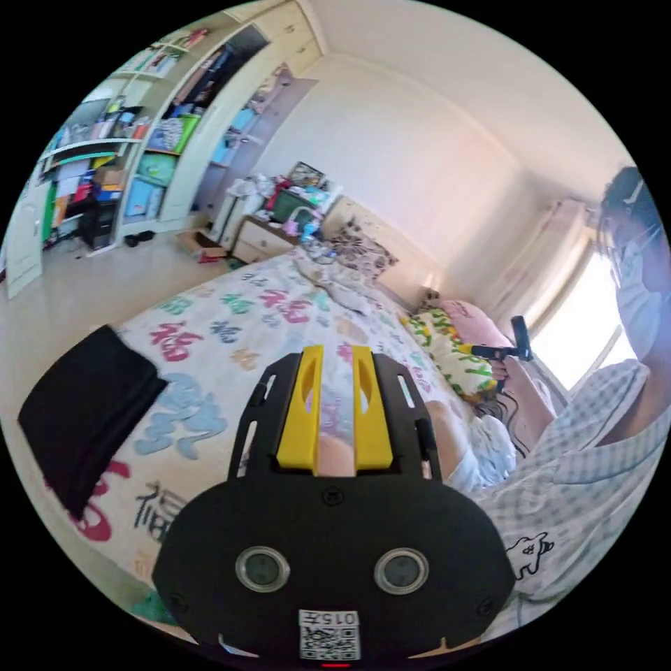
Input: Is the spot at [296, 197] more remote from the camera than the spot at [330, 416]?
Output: yes
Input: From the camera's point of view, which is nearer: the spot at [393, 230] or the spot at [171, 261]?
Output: the spot at [171, 261]
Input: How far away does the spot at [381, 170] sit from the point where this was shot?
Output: 1.60 metres
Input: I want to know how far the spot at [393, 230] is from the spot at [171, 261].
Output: 2.18 metres
